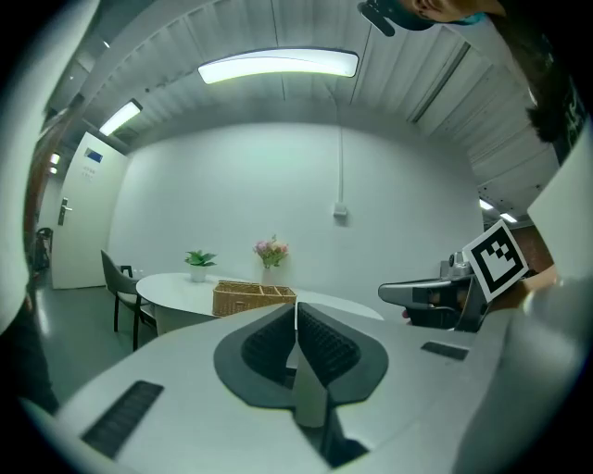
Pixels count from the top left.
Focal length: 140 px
The picture puts the wicker box at pixel (253, 298) at a depth of 0.47 meters.
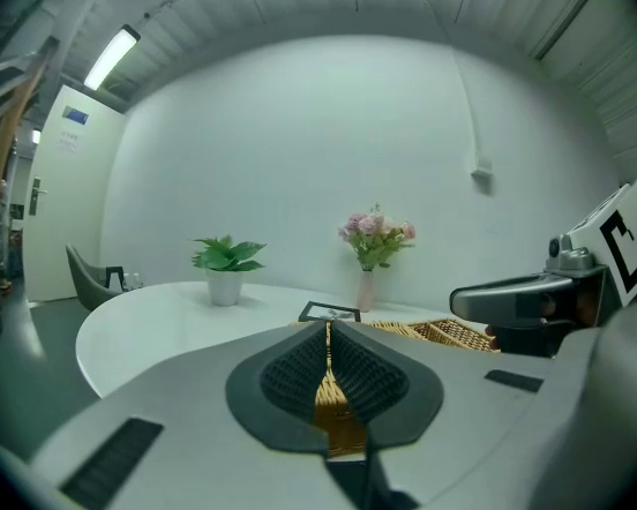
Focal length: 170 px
The picture puts the box at pixel (444, 334) at a depth of 0.24 meters.
